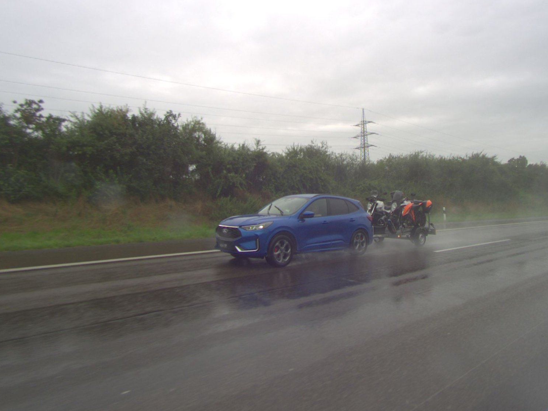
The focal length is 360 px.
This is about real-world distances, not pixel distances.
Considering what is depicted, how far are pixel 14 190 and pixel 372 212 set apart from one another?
540 inches

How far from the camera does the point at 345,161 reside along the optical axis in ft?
101

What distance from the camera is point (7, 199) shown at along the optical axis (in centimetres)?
1459

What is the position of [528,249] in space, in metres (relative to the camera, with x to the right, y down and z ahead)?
(7.78, 1.29, 10.83)

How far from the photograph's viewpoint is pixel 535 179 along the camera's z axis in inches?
2123

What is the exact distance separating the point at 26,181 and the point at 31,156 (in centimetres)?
144

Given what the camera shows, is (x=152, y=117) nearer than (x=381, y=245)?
No

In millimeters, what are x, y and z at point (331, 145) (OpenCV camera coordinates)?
(4559, -4526, 28593)

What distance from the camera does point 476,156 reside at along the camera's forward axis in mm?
42047

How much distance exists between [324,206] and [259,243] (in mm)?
2334

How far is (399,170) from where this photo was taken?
33725 millimetres

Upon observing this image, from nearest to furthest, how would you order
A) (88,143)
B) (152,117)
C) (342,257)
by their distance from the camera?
1. (342,257)
2. (88,143)
3. (152,117)

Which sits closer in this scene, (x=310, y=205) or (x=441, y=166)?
(x=310, y=205)

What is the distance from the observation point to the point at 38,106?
1645cm

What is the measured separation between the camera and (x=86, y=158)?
1758 centimetres

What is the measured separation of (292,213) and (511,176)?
44.2 meters

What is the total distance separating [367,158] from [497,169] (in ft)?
62.0

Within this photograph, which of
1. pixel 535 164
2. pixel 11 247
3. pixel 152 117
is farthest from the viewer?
pixel 535 164

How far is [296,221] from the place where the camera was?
27.3ft

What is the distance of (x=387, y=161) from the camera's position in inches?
1338

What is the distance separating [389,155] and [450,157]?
9000 mm

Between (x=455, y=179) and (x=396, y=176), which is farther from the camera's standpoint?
(x=455, y=179)

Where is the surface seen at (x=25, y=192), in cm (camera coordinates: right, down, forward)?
(-980, -51, 1483)
